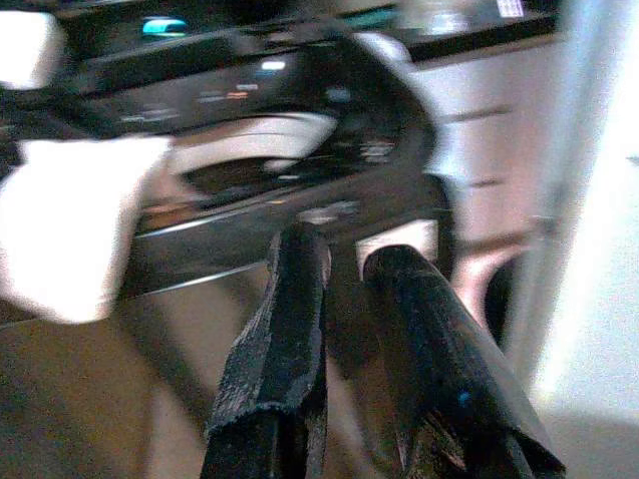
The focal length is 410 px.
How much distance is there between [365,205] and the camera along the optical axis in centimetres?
34.3

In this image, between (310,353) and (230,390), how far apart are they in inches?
0.52

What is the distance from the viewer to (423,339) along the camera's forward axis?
0.06 meters

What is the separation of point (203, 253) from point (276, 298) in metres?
0.28

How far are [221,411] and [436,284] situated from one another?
0.04 meters

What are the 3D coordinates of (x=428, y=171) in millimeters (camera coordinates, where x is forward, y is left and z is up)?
(340, -92, 57)

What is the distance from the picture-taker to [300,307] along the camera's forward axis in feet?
0.22

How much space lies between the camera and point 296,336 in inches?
2.47

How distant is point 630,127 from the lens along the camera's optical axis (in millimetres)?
240

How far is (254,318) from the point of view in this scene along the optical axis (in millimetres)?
70

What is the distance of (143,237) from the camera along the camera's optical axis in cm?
31.6

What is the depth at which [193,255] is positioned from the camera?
13.04 inches

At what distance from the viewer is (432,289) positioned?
75mm

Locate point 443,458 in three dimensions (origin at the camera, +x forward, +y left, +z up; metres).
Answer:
(0.060, -0.018, -0.032)

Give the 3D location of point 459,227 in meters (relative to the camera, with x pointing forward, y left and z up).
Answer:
(0.361, -0.125, 0.010)
